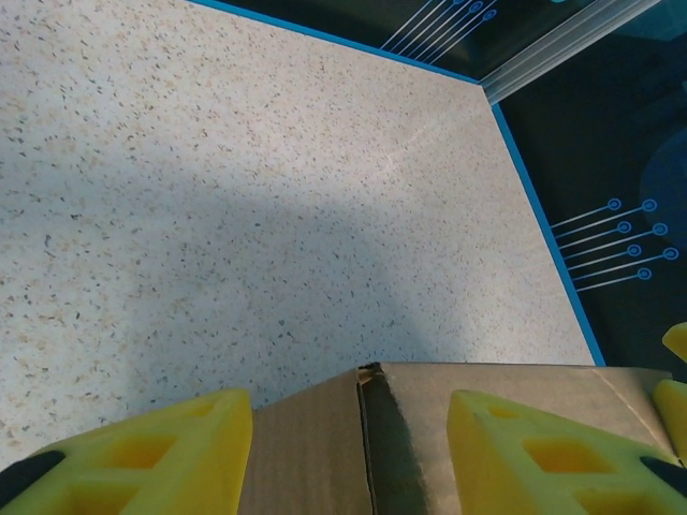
To point right at the box @ column 356, row 445, I need to shift 2 mm right and 12 mm down.
In camera coordinates, the box @ column 356, row 445 has a depth of 98 mm.
